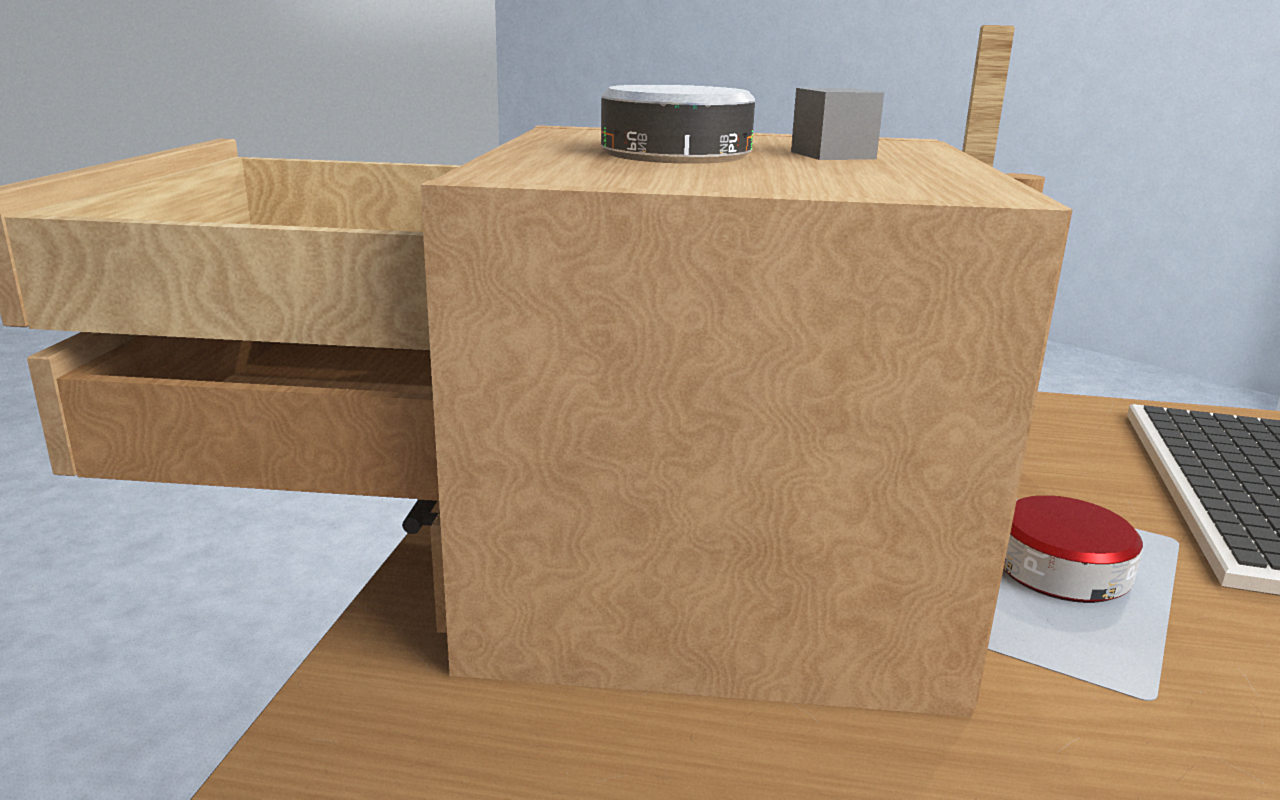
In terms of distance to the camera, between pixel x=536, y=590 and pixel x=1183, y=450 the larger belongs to pixel x=1183, y=450.
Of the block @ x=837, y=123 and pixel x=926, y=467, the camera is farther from the block @ x=837, y=123.
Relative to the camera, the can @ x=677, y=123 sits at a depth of 48.6 cm.
